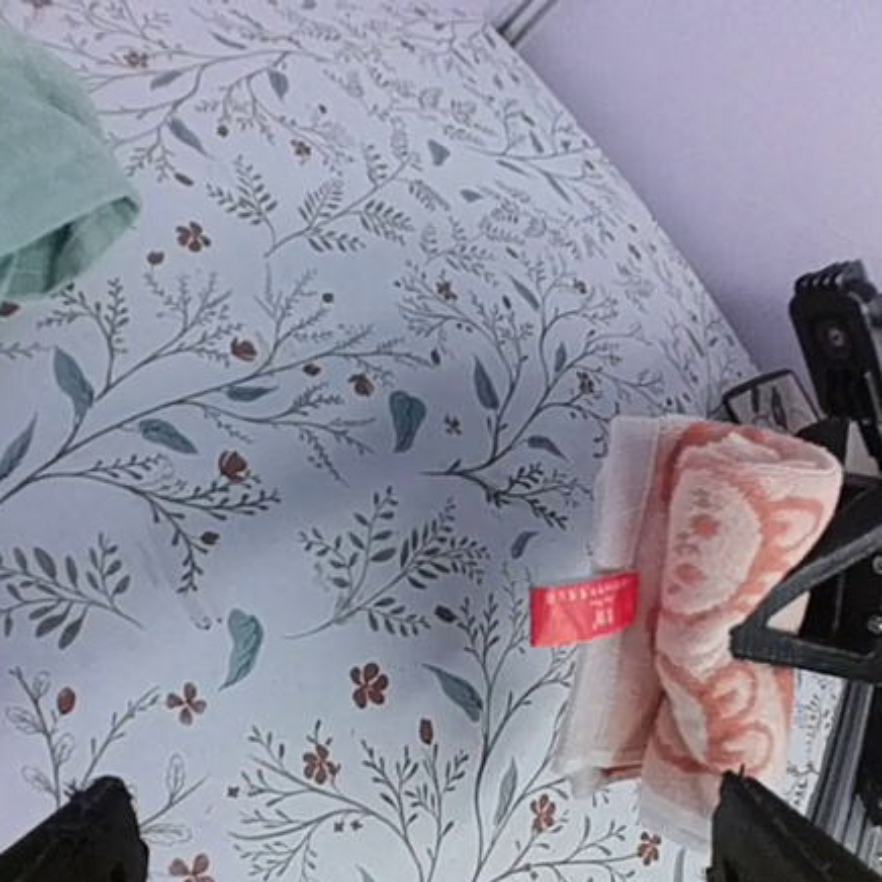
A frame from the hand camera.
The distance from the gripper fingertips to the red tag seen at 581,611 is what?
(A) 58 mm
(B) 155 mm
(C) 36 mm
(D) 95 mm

D

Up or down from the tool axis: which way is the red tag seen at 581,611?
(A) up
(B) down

B

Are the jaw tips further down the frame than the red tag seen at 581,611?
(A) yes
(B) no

A

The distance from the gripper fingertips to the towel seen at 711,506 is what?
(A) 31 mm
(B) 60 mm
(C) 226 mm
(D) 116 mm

D

